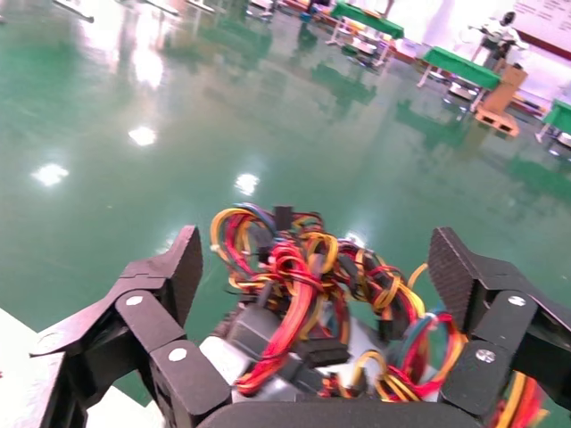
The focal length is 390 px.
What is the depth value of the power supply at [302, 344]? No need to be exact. 28cm.
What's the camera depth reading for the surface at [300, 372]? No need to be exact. 29cm.
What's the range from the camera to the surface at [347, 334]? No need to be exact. 35cm.
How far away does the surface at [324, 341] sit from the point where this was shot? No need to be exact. 29cm.
